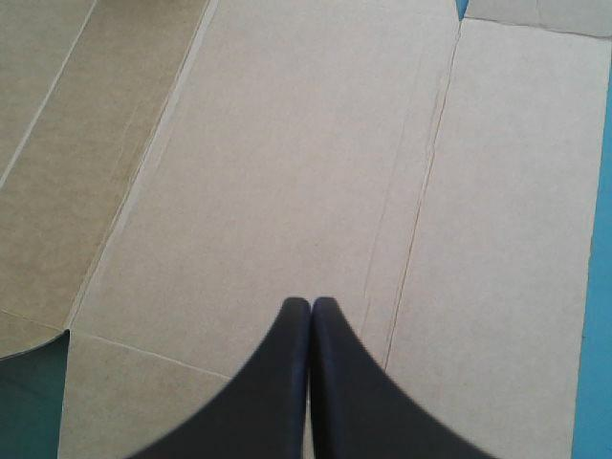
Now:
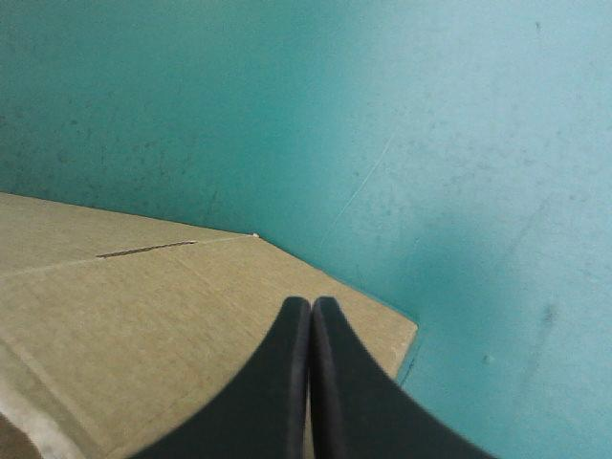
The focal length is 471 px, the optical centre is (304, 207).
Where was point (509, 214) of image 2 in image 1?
out of view
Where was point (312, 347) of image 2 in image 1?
on the gripper
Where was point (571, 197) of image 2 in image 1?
out of view
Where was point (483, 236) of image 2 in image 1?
out of view
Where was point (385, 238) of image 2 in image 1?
out of view
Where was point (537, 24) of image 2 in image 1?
out of view
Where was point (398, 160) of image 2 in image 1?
out of view
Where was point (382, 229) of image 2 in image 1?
out of view
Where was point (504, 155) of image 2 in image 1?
out of view
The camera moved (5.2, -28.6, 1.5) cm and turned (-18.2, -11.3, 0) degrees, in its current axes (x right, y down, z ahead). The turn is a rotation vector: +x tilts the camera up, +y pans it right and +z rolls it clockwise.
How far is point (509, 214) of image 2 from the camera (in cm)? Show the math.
Match in image 1: out of view, so can't triangulate
Estimated depth ~ 24.2 cm
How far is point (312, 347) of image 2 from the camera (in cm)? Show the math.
Match in image 1: it moves with the camera, so can't triangulate
Estimated depth ~ 9.9 cm
